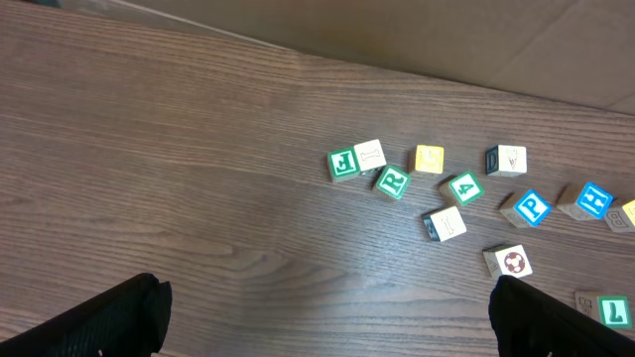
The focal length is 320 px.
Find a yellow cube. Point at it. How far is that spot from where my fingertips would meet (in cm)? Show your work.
Where the fingertips would meet: at (315, 293), depth ≈ 9.5 cm
Yellow cube: at (427, 155), depth ≈ 35.6 cm
Ahead = object depth − fingertip depth = 35.6 − 9.5 = 26.1 cm
Right of the fingertips ≈ 12.1 cm
Down from the fingertips ≈ -6.0 cm
Total distance = √(ahead² + right² + down²) = √(26.1² + 12.1² + (-6.0)²) = 29.4 cm
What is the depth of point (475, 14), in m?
0.303
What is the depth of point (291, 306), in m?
0.357
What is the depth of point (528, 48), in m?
0.325
